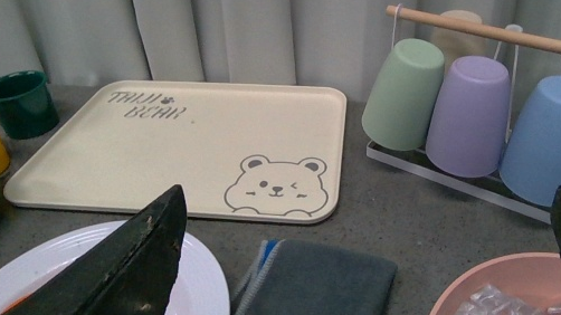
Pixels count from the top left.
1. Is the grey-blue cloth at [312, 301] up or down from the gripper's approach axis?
Down
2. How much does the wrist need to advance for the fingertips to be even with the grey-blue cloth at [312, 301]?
159 mm
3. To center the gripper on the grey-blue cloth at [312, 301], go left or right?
Left
